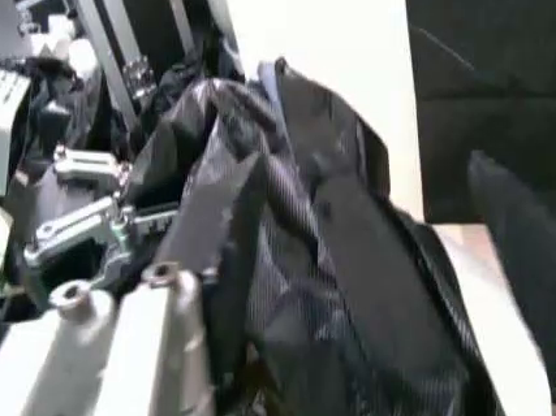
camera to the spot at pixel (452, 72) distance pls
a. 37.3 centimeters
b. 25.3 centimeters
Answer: a
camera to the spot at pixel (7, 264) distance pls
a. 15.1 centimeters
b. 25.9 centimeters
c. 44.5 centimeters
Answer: b
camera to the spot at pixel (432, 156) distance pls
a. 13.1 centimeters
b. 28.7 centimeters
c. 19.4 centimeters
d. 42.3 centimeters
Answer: d
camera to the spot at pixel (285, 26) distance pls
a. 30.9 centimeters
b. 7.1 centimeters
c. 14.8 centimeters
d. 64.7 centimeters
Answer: d
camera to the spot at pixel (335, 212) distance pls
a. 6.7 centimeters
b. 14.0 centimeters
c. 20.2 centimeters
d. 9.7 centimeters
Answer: b
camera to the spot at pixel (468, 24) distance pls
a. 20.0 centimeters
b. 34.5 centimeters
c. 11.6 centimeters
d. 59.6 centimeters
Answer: b
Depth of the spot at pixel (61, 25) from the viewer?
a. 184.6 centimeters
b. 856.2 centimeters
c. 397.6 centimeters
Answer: a
